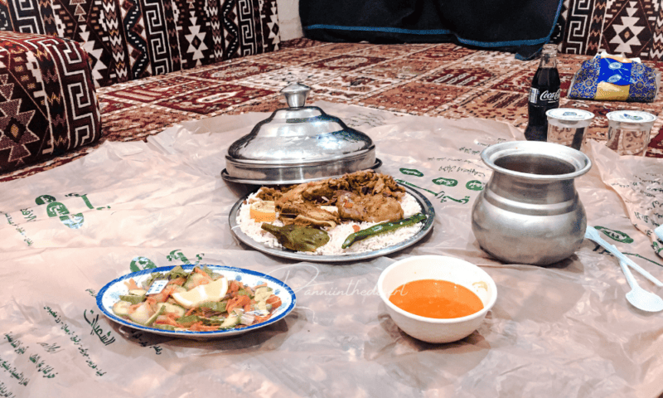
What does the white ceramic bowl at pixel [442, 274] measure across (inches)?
5.2

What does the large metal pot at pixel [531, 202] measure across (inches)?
5.8

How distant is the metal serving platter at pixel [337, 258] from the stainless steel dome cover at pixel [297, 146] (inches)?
10.5

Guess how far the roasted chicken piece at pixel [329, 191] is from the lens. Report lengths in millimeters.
1028

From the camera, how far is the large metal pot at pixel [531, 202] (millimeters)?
852

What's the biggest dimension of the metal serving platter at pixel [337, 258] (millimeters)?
255

